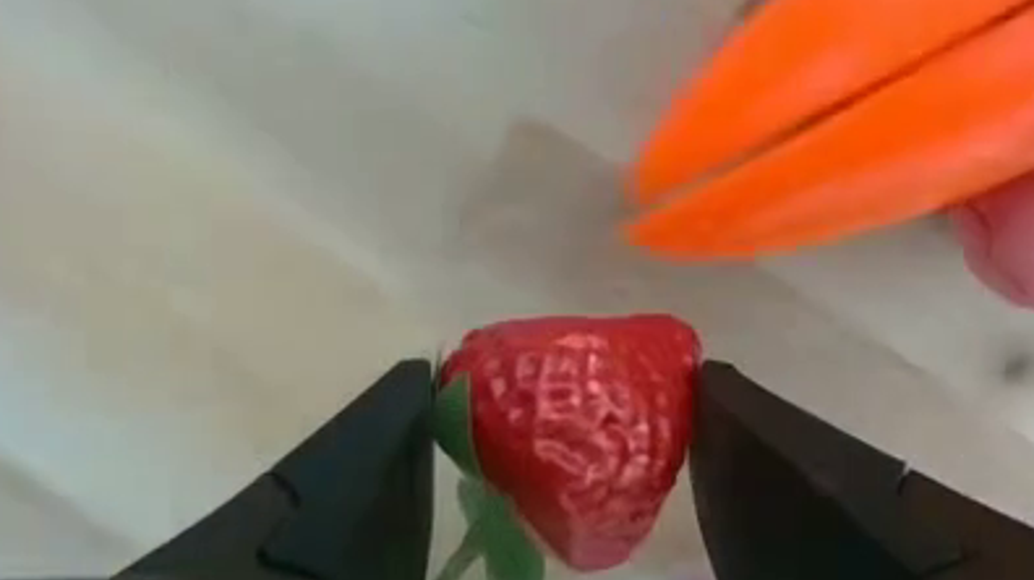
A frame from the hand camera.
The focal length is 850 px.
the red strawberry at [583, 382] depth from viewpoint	0.10 metres
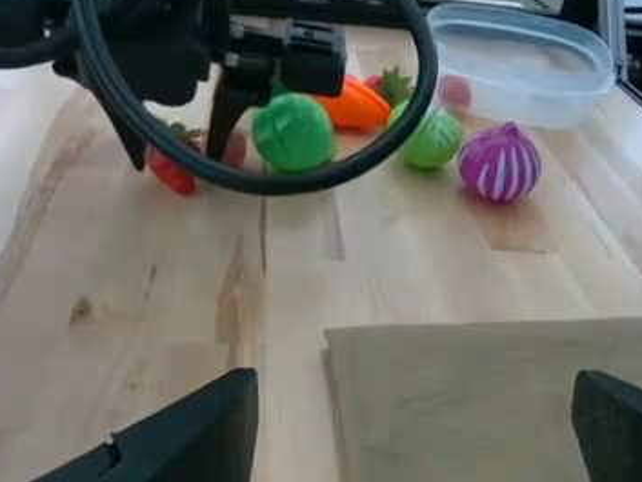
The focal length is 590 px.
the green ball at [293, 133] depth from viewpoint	0.36 metres
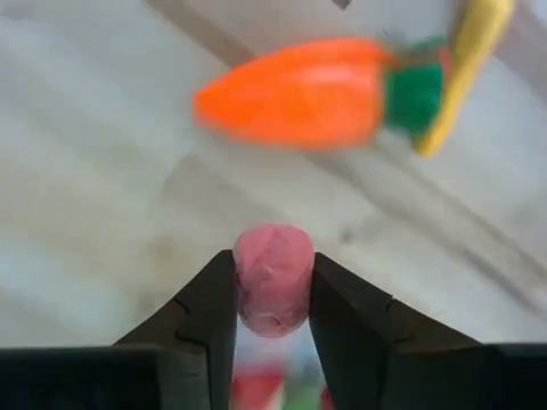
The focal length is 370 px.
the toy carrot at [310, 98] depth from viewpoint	0.14 metres
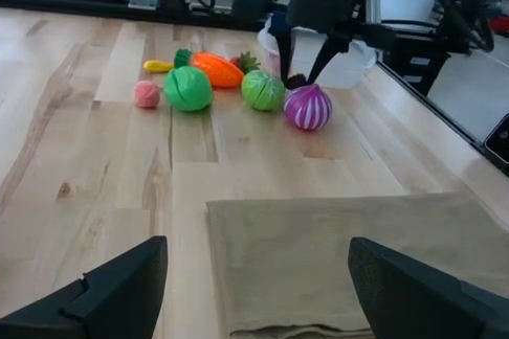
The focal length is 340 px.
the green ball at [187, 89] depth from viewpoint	0.35 metres
